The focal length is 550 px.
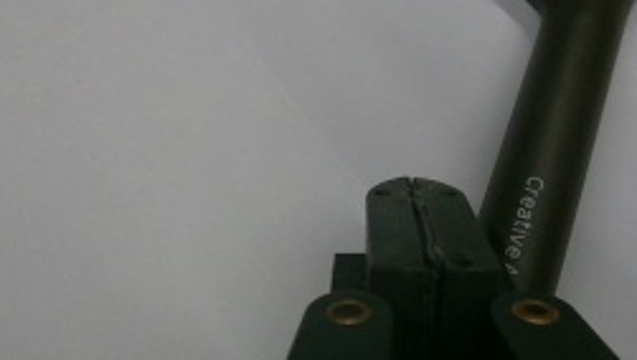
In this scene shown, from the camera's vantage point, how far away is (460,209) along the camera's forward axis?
9.0cm

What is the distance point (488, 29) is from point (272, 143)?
0.06 metres

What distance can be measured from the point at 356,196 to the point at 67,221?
0.07 m

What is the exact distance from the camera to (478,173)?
0.422 ft

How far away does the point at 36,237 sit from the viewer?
0.14m

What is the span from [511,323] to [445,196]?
32 mm

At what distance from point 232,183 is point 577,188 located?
0.08 m

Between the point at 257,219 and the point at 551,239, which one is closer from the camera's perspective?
the point at 551,239

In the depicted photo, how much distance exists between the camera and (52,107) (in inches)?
5.78

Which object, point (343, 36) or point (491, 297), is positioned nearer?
point (491, 297)

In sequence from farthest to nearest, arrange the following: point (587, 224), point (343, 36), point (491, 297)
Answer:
point (343, 36), point (587, 224), point (491, 297)

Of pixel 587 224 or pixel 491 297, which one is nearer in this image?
pixel 491 297

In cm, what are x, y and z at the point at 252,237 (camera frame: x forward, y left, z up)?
(12.9, 1.5, -1.3)

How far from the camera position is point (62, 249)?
0.13 metres

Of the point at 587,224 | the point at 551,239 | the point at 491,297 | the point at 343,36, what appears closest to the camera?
the point at 491,297

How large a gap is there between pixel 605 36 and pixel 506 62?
0.02 m

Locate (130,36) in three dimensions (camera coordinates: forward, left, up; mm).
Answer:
(152, 49, 38)

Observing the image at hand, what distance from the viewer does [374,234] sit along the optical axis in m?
0.09

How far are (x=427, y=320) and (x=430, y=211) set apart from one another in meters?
0.02

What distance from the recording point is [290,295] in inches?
4.88

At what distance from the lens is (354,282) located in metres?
0.09

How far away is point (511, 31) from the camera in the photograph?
5.52 inches

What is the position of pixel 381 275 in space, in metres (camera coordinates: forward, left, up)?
(0.077, -0.009, -0.013)
